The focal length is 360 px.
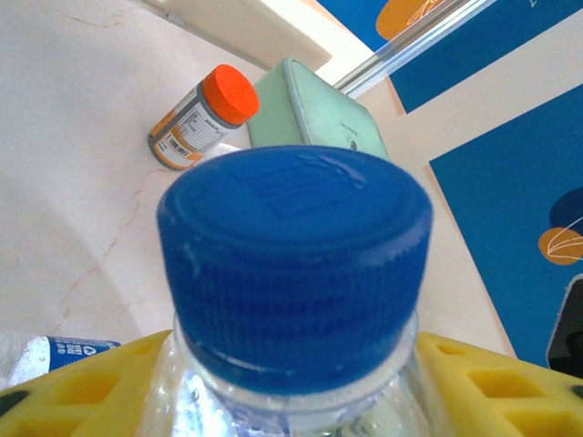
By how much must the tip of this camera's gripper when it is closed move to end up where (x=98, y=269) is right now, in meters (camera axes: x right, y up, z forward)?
(-0.148, -0.005, 0.176)

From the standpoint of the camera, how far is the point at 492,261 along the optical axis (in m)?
0.63

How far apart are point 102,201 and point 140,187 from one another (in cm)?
4.1

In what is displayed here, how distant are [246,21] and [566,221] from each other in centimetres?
60.2

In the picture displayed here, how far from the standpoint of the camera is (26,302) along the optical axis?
0.746ft

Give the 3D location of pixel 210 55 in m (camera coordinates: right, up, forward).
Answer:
(-0.115, 0.230, 0.505)

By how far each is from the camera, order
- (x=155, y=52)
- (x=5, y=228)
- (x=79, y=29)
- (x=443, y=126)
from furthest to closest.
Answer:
(x=443, y=126)
(x=155, y=52)
(x=79, y=29)
(x=5, y=228)

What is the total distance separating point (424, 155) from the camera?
71.0 cm

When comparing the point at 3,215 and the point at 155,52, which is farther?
the point at 155,52

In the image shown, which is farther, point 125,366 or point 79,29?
point 79,29

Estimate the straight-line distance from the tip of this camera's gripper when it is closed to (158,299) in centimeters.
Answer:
23.5

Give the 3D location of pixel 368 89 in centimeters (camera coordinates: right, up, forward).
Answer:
(16.7, 28.1, 78.3)

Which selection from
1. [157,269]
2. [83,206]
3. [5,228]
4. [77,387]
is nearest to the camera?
[77,387]

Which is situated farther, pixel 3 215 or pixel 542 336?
pixel 542 336

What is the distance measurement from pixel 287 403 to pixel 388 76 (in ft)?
2.60

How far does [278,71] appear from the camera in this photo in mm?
476

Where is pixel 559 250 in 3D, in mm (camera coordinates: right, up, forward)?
(435, -53, 576)

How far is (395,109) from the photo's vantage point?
0.75 metres

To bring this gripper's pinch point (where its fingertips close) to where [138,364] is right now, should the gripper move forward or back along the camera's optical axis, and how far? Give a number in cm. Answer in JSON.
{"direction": "back", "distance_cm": 2.0}

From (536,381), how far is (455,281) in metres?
0.66

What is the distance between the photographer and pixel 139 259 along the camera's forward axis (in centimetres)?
29.8

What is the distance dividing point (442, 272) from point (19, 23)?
69.8 centimetres

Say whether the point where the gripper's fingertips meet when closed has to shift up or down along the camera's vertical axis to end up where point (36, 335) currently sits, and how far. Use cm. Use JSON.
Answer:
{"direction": "down", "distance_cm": 3.9}

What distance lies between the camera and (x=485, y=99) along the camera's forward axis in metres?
0.65

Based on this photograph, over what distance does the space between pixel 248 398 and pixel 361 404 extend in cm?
2.2

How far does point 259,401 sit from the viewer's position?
2.58 inches

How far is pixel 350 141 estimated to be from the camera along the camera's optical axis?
21.03 inches
